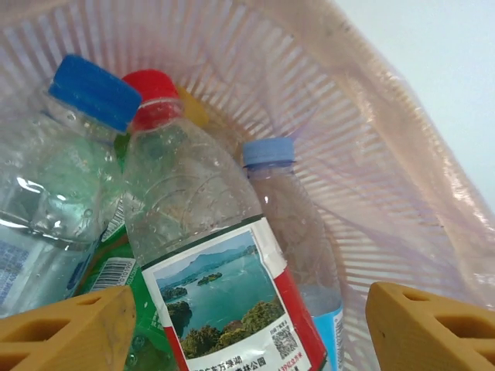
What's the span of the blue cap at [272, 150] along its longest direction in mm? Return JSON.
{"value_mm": 31}
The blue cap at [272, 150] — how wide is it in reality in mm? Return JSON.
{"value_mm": 14}
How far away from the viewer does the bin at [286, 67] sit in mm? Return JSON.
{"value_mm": 147}
